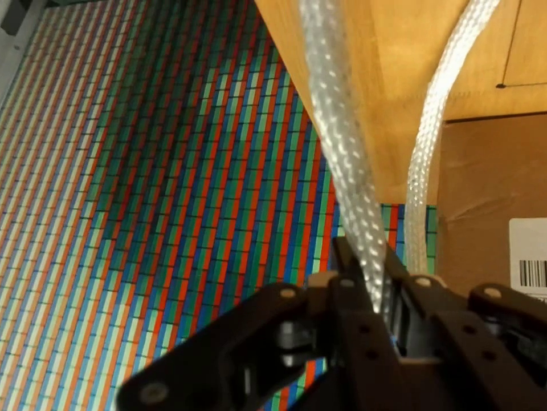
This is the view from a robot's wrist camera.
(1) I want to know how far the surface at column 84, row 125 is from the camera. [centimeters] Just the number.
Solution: 108.2
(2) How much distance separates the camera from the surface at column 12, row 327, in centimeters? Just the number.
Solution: 92.7
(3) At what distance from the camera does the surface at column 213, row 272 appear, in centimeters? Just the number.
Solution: 82.7
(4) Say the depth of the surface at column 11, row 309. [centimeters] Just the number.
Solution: 94.6
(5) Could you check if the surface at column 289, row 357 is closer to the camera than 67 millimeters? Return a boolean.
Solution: false
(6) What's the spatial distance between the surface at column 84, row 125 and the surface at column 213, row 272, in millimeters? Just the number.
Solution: 557
